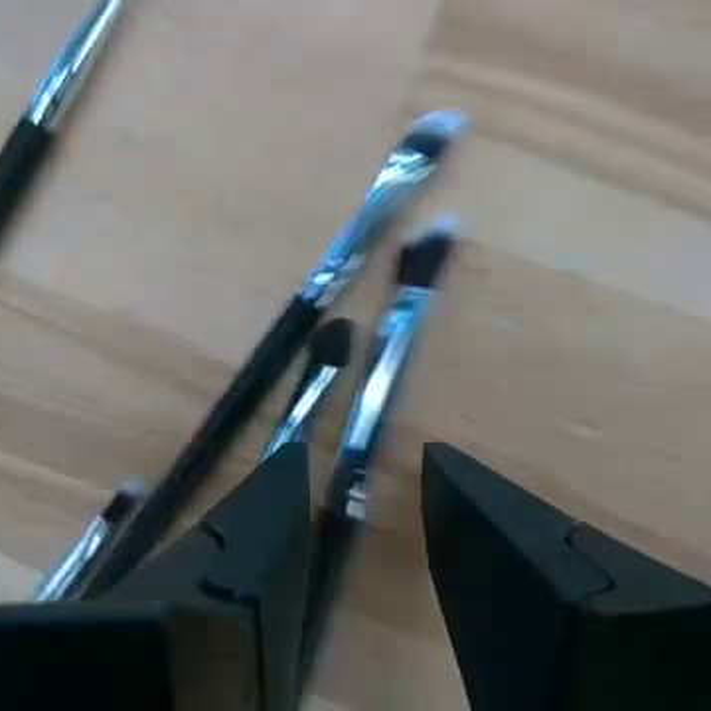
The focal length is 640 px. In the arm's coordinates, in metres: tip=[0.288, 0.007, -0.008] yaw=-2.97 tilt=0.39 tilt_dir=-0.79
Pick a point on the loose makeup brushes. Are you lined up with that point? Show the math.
Loose makeup brushes: at (261, 386)
Spot straight below the gripper: (379, 456)
Error right in the picture ≈ -0.022 m
Error up in the picture ≈ 0.012 m
Picture right, in the arm's axes = (cos(yaw), sin(yaw)) = (cos(-2.97), sin(-2.97)) = (-0.985, -0.171)
Picture up, in the arm's axes = (-sin(yaw), cos(yaw)) = (0.171, -0.985)
Move = error right × picture right + error up × picture up = -0.022 × (-0.985, -0.171) + 0.012 × (0.171, -0.985) = (0.024, -0.008) m
New position = tip + move = (0.288, 0.007) + (0.024, -0.008) = (0.312, -0.001) m
Length of the move = √(0.024² + (-0.008)²) = 0.025 m
Lined up (within 0.02 m)? 0.025 ≥ 0.02, so no
